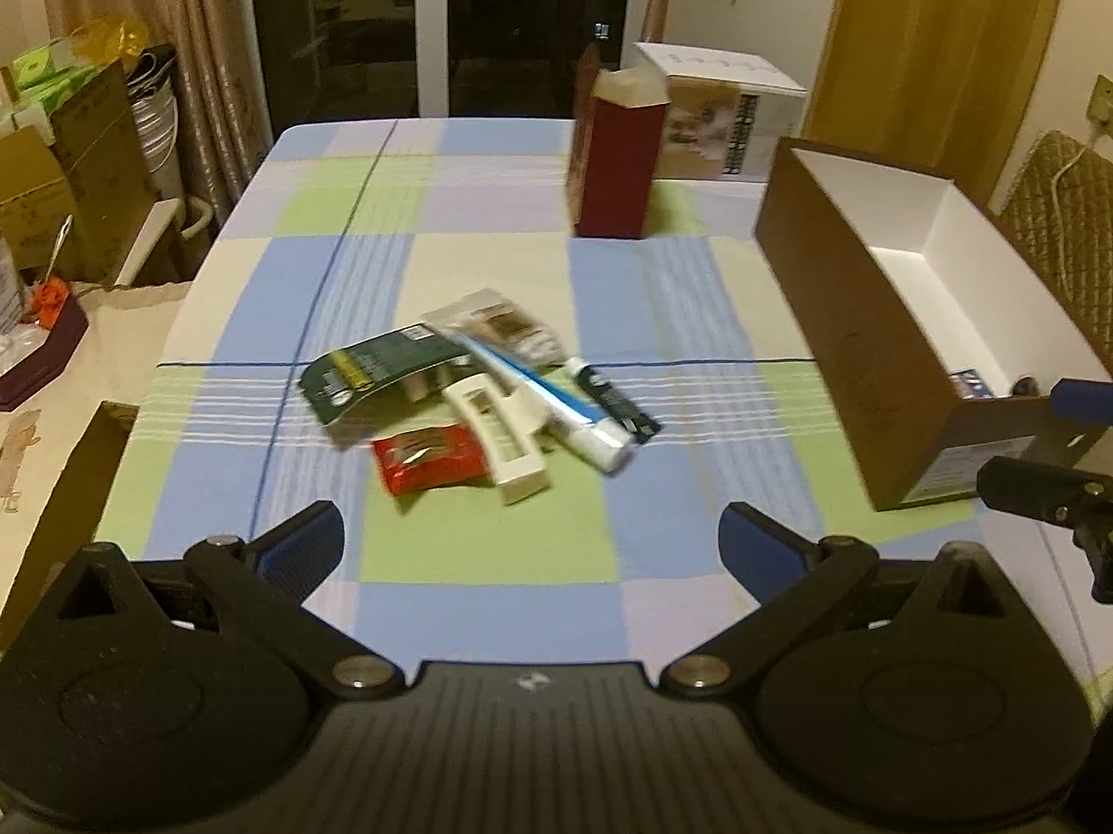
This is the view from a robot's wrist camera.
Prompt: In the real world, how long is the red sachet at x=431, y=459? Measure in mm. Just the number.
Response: 64

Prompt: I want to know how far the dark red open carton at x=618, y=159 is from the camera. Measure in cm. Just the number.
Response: 48.1

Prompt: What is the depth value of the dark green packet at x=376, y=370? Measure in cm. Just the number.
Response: 37.7

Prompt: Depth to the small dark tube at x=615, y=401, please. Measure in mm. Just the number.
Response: 398

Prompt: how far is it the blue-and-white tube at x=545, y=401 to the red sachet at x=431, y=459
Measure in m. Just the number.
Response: 0.080

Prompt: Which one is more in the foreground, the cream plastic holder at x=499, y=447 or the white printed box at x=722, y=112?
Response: cream plastic holder

